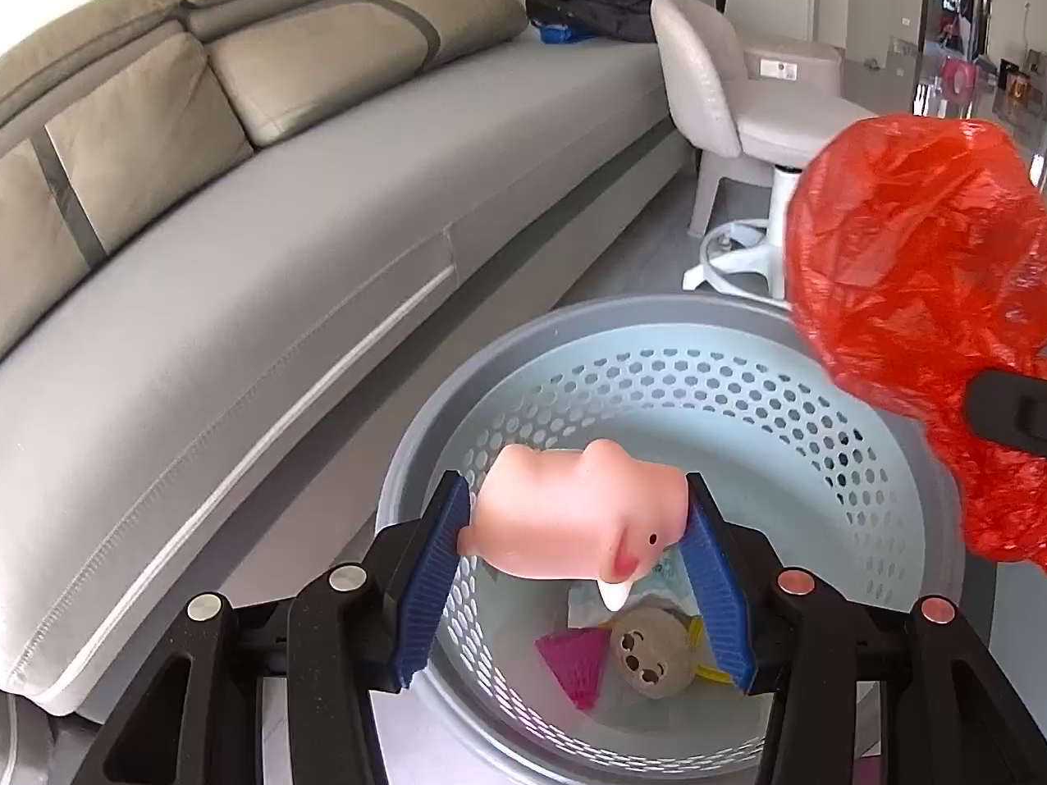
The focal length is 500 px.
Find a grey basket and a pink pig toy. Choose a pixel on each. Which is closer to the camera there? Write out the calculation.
Grey basket: at (880, 456), depth ~ 22.5 cm
Pink pig toy: at (577, 515), depth ~ 9.6 cm
Depths: 9.6 < 22.5
Closer to the camera: pink pig toy
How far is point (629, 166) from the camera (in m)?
0.877
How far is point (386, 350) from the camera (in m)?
0.448
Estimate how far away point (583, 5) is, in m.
0.907
